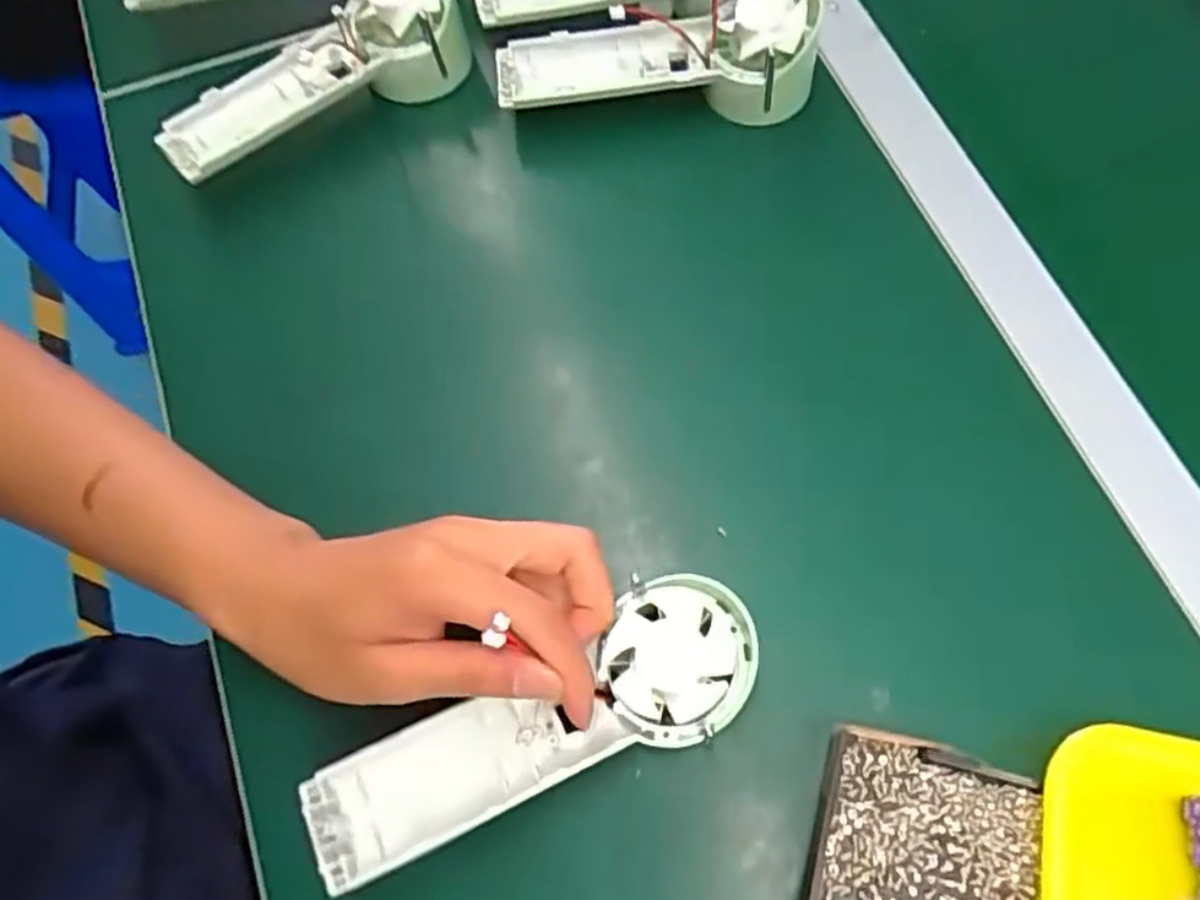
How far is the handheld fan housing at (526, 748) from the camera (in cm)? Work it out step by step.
Edges: (304, 821), (754, 627)
Actual size ≈ 18.9 cm
Apparent size = √((754 - 304)² + (821 - 627)²) = 490 px
Focal length ≈ 800 px
Distance from the camera = focal length · actual size / apparent size = 800 · 18.9 / 490 = 30.9 cm
